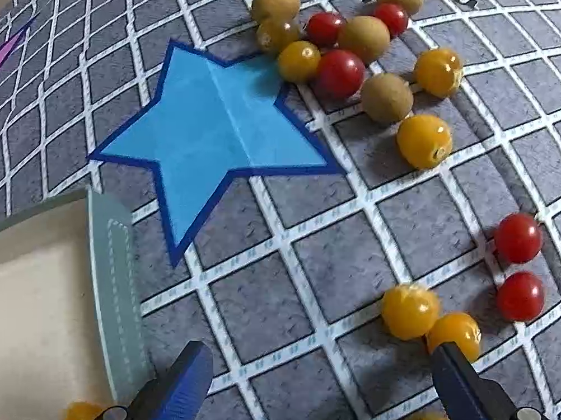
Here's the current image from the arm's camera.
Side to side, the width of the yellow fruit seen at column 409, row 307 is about 2.2 centimetres.
